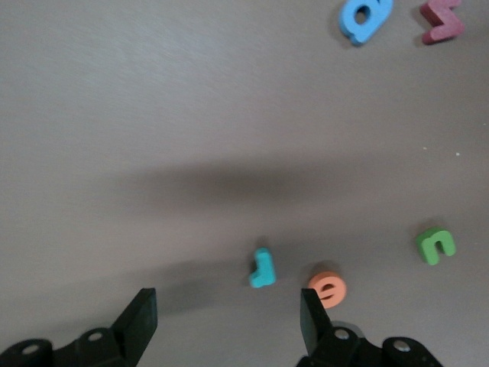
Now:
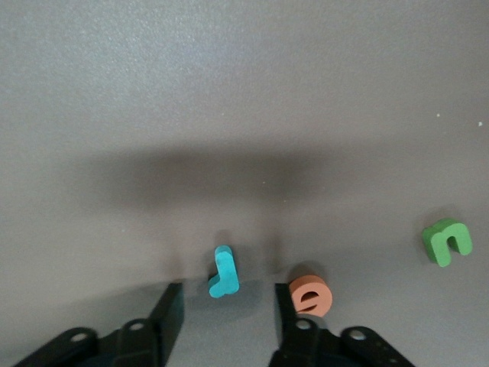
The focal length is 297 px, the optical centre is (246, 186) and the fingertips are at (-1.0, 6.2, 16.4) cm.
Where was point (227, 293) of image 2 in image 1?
[265, 285]
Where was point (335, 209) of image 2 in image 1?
[346, 218]
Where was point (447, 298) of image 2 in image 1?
[437, 291]
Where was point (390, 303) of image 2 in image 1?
[391, 295]
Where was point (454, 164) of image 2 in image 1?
[438, 184]
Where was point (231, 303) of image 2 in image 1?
[268, 292]
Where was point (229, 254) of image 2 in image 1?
[267, 254]
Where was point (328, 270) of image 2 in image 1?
[342, 267]
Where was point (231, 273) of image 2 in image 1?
[269, 269]
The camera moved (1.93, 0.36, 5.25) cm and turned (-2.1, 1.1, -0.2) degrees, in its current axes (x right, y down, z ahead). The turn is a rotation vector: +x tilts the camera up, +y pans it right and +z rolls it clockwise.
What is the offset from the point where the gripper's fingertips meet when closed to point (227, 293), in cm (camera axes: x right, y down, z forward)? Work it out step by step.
Match in image 1: (265, 285)
Lens distortion: small
With the camera's turn undone = (265, 285) rotated by (2.1, -1.1, 0.2) degrees = (259, 273)
Shift in x = 259 - 227 = 32 px
Pixels from centre = 259 - 246 = 13 px
Depth = (focal length * move right - pixels from centre * move ahead) / shift = (297 * 1.93 - 13 * 5.25) / 32 = (573.21 - 68.25) / 32 = 504.96 / 32 = 15.8 cm
Right of the camera = (x - centre x) * depth / focal length = (227 - 246) * 15.8 / 297 = -1.0 cm
Down from the camera = (y - centre y) * depth / focal length = (293 - 186) * 15.8 / 297 = 5.7 cm
Offset = (right, down, depth) - fingertips = (-1.0, 5.7, 15.8) - (-1.0, 6.2, 16.4) = (0.0, -0.5, -0.6) cm
Between the fingers? yes
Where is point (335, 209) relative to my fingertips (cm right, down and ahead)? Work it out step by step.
Match in image 1: (346, 218)
Lens distortion: small
With the camera's turn undone = (346, 218) rotated by (2.1, -1.1, 0.2) degrees = (339, 207)
Shift in x = 339 - 335 = 4 px, too small to triangulate
Estimated depth: about 16.2 cm
Right of the camera = (x - centre x) * depth / focal length = (335 - 246) * 16.2 / 297 = 4.9 cm
Down from the camera = (y - centre y) * depth / focal length = (209 - 186) * 16.2 / 297 = 1.3 cm
Offset = (right, down, depth) - fingertips = (4.9, 1.3, 16.2) - (-1.0, 6.2, 16.4) = (5.9, -4.9, -0.2) cm
Between the fingers? no
